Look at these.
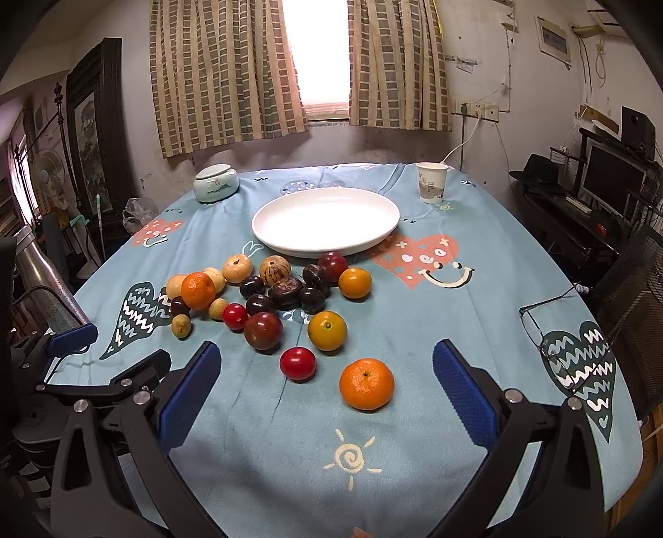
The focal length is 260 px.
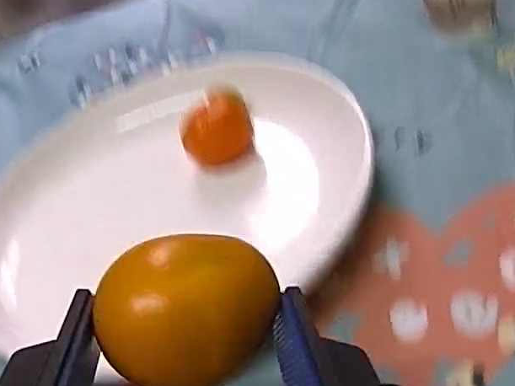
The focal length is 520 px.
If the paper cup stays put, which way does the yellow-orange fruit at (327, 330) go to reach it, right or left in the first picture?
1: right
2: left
1: right
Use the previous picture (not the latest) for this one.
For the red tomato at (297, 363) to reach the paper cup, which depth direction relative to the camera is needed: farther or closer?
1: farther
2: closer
1: farther
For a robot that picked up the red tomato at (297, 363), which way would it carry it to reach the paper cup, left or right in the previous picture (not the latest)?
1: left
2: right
2: right
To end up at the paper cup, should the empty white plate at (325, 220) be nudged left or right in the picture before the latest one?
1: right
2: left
1: right
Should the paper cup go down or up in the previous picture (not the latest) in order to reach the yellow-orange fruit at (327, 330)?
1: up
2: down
2: down
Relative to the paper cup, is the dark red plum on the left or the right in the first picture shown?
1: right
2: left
2: left
